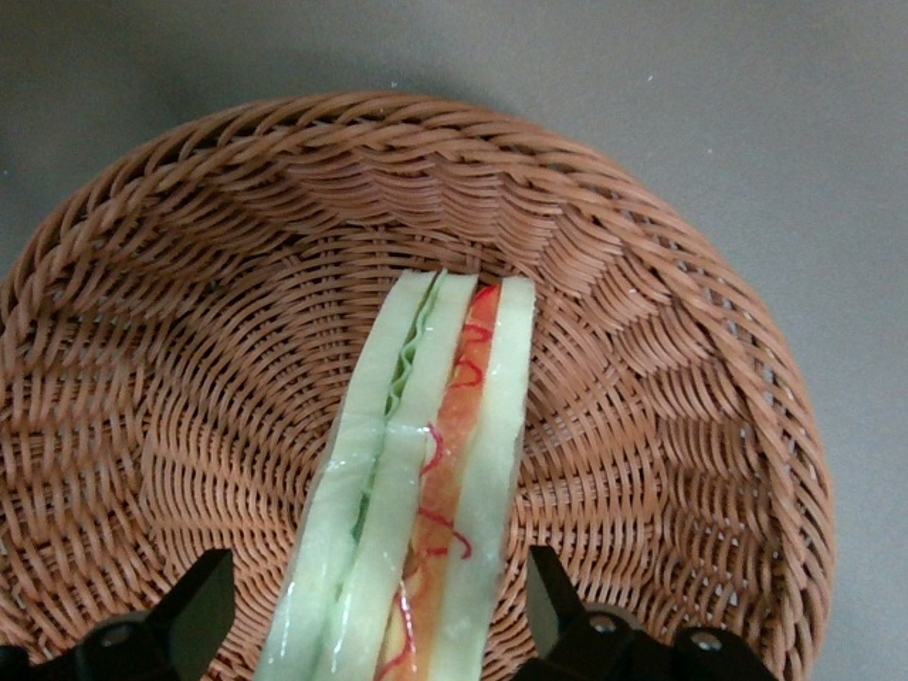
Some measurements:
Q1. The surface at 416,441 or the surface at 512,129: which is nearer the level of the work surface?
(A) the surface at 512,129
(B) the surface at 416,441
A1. (A) the surface at 512,129

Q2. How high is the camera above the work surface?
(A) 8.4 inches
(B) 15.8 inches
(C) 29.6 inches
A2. (A) 8.4 inches

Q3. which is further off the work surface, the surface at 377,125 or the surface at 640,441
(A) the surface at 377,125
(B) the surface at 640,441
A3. (A) the surface at 377,125

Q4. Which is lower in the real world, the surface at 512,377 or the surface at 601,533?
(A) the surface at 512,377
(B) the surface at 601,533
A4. (B) the surface at 601,533

